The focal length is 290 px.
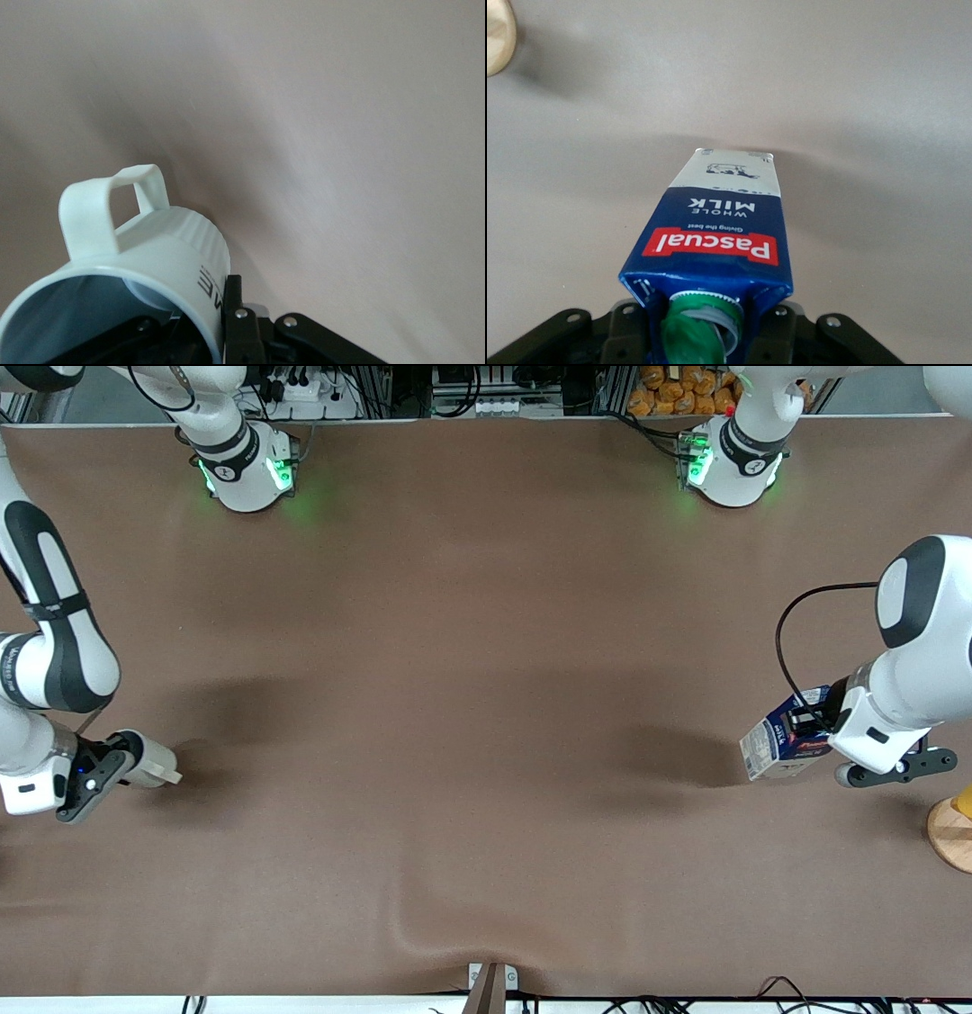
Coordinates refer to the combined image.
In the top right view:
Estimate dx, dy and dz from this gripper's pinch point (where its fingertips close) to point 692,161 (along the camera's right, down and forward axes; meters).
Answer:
(-0.020, -0.080, 0.065)

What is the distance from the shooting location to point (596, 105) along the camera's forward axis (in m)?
0.386

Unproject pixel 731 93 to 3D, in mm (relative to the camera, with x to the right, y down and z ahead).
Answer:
(-1, -115, 369)

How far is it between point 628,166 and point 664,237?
0.980 feet

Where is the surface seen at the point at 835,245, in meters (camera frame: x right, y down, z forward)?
(0.145, 0.084, 0.412)

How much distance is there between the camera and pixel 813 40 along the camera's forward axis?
1.132ft

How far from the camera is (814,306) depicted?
0.440 metres

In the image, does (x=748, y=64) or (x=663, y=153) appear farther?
(x=663, y=153)

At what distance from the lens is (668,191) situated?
17.5 cm

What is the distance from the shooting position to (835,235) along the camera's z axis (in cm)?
40.7

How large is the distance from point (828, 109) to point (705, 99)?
0.154 metres

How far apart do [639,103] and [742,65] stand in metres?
0.141

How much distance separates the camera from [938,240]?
0.397 m

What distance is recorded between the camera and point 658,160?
399 mm

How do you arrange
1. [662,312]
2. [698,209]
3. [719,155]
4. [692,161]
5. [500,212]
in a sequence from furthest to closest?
[500,212], [719,155], [692,161], [698,209], [662,312]

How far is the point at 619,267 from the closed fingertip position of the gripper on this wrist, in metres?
0.335

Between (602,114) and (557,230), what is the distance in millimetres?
195

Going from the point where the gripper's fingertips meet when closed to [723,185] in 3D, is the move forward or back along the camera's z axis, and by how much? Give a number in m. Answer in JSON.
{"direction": "forward", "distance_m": 0.022}

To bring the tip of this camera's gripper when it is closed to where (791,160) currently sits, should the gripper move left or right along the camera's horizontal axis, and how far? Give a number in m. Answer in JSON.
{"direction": "right", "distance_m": 0.088}

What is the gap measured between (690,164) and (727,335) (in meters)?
0.134

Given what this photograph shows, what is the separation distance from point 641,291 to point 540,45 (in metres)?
0.396

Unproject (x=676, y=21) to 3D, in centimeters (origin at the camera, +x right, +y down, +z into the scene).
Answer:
(-6.6, -19.7, 35.1)

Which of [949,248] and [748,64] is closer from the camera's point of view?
[748,64]

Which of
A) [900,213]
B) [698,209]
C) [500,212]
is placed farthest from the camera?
[500,212]

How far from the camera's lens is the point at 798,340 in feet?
0.346

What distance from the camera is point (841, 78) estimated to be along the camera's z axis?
0.354 metres

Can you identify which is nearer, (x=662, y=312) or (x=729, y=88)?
(x=662, y=312)
